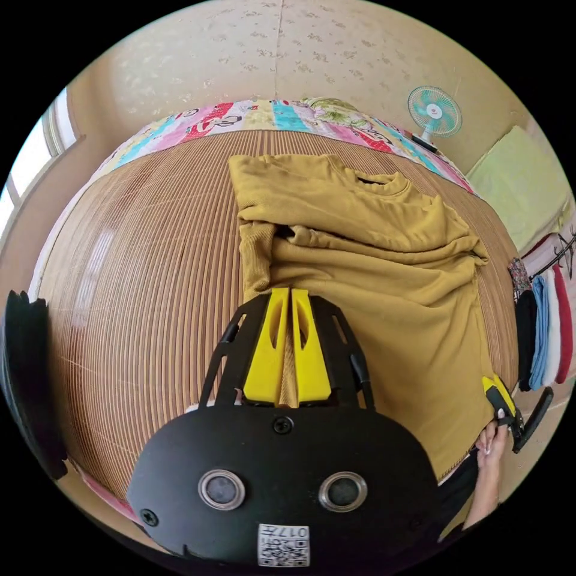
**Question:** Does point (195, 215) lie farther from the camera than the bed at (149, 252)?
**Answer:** Yes.

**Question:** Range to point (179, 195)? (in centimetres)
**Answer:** Roughly 20.1 centimetres.

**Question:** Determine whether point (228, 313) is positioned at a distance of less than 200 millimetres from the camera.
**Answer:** Yes.

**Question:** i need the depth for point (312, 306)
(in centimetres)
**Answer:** Roughly 10.5 centimetres.

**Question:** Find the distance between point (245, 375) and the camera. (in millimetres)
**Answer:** Roughly 66 millimetres.

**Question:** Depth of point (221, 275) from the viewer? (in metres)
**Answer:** Roughly 0.158 metres.

